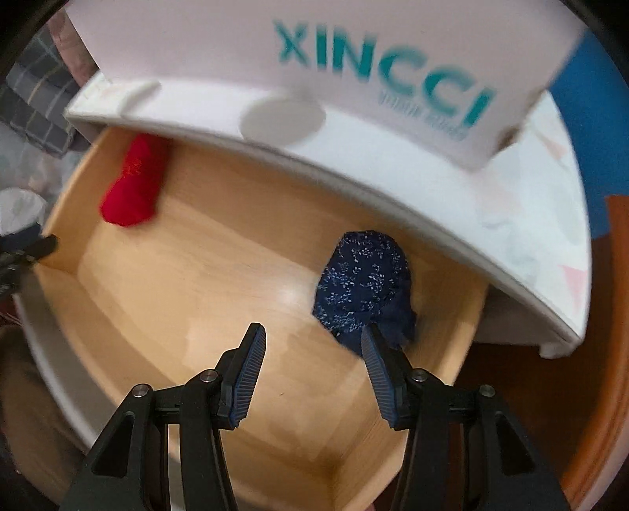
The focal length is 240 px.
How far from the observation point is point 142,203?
19.4 centimetres

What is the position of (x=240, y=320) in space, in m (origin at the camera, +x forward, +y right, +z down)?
(0.206, -0.065, 0.049)

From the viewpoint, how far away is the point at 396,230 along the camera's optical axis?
22.6 centimetres

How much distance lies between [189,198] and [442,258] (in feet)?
0.901

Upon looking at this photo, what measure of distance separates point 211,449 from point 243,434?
0.181m

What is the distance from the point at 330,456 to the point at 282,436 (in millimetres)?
50

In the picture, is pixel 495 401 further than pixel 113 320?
No

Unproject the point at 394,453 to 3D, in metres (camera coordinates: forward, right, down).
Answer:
(0.110, 0.051, 0.115)

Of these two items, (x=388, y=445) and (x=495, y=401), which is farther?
(x=388, y=445)

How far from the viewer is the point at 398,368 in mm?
78

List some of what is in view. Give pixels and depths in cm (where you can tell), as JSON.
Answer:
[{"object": "blue garment", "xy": [363, 285], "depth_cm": 17.0}, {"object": "pink box marked XINCCI", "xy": [376, 54]}, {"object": "red garment", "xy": [134, 189], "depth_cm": 18.7}]

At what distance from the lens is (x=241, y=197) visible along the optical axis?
23.5 centimetres

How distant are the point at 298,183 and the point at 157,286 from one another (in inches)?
7.14

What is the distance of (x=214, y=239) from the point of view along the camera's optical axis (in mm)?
224

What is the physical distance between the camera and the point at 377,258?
17.6 cm

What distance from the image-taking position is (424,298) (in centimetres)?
21.1

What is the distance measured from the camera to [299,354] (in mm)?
200
